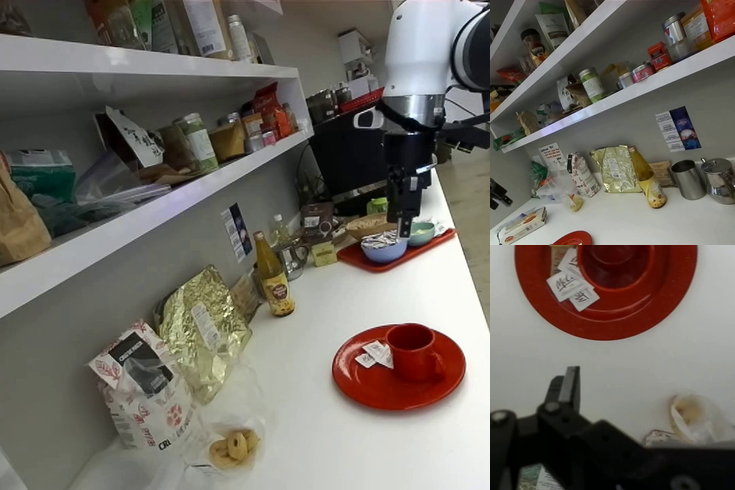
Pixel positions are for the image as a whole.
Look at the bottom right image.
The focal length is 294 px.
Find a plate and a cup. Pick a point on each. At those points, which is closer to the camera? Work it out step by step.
Plate: pixel (603, 331), depth ≈ 50.3 cm
Cup: pixel (615, 255), depth ≈ 42.7 cm
Depths: 42.7 < 50.3
Answer: cup
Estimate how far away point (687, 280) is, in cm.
43.6
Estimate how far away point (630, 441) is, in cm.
9.1
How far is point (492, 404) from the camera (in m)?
0.642
